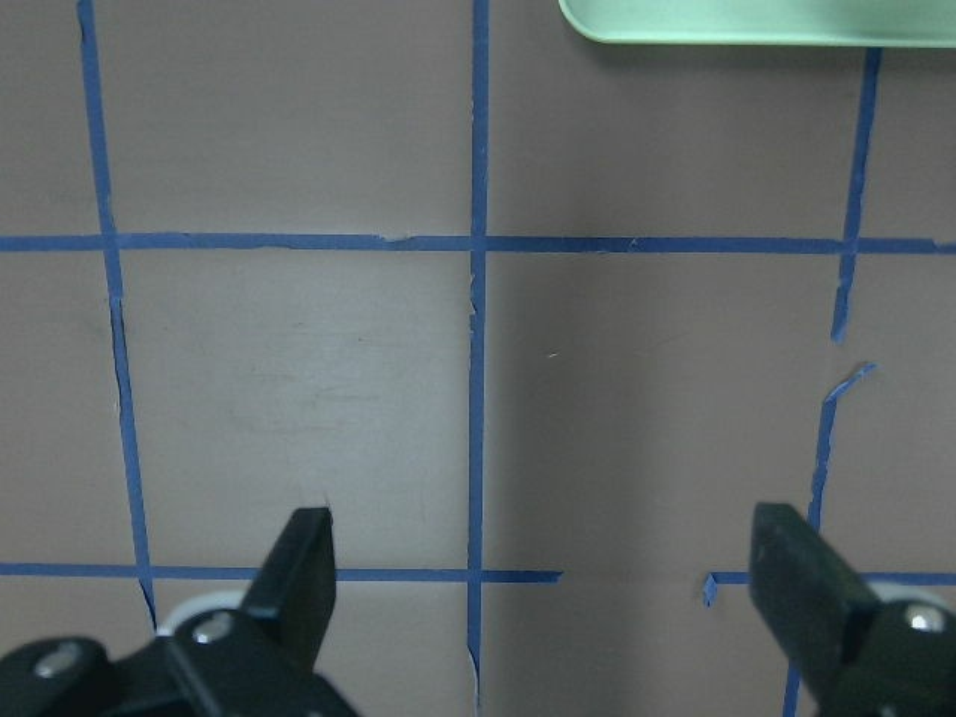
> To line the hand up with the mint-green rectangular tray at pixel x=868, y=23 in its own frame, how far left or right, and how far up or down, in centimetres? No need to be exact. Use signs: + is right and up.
[+21, +18]
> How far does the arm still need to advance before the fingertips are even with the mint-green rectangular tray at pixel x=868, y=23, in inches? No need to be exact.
12
